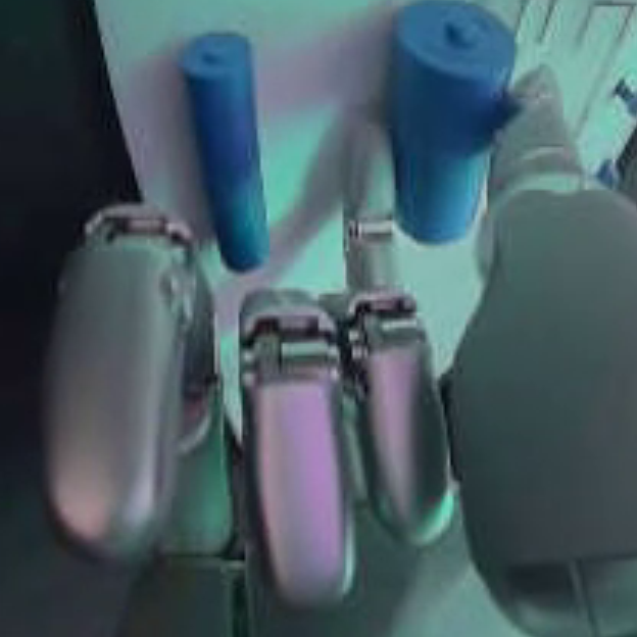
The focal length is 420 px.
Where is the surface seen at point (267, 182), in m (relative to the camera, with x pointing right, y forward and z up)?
(-0.016, 0.121, 0.031)

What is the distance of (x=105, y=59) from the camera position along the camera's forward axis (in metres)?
0.078

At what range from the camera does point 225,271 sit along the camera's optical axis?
134 millimetres

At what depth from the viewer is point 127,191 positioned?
10.0cm

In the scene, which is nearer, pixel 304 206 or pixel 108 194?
pixel 108 194

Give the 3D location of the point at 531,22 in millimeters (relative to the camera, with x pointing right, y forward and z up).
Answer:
(65, 107, 78)

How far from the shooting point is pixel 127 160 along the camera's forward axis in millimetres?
97

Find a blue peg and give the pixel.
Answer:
(448, 114)

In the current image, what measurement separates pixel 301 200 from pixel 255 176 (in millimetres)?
40

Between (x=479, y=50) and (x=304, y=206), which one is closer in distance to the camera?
(x=479, y=50)

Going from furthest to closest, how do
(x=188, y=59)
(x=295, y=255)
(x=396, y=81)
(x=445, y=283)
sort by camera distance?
(x=445, y=283)
(x=295, y=255)
(x=396, y=81)
(x=188, y=59)

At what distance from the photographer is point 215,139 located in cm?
8.3

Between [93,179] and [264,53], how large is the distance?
48mm

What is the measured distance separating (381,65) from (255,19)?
1.67 inches

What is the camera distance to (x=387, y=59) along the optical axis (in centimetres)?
11.1

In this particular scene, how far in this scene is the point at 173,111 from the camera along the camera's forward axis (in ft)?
0.301

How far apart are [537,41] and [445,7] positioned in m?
0.042

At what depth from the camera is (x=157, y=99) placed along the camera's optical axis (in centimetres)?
8.8
